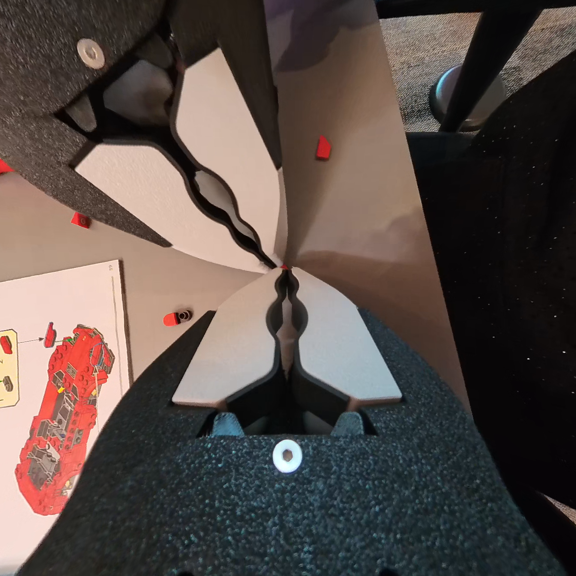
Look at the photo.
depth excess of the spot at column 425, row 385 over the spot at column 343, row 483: 0.022 m.
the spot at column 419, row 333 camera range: 0.143 m.
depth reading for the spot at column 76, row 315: 0.162 m.
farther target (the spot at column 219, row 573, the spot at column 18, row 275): The spot at column 18, row 275.
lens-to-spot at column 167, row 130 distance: 0.100 m.
